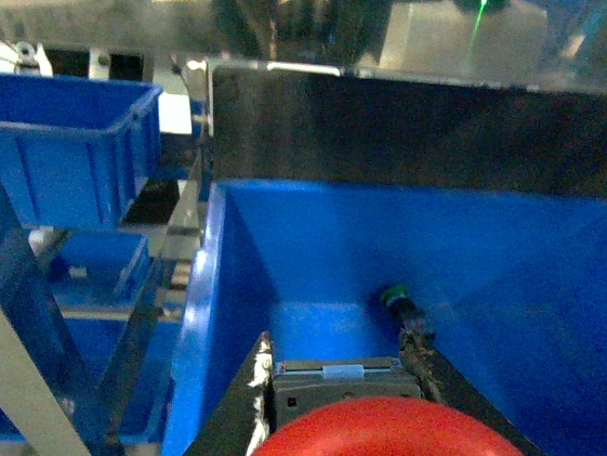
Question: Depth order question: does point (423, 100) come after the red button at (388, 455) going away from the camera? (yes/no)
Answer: yes

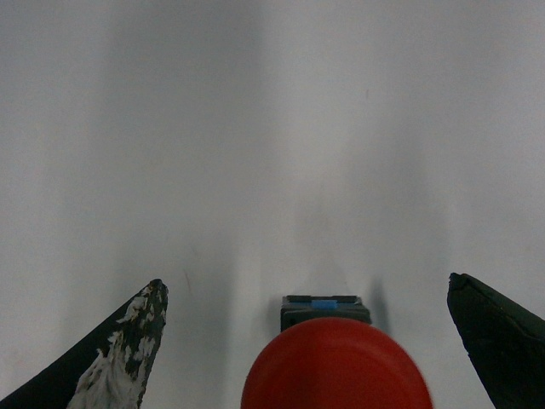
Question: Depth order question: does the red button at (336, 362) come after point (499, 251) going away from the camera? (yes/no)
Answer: no

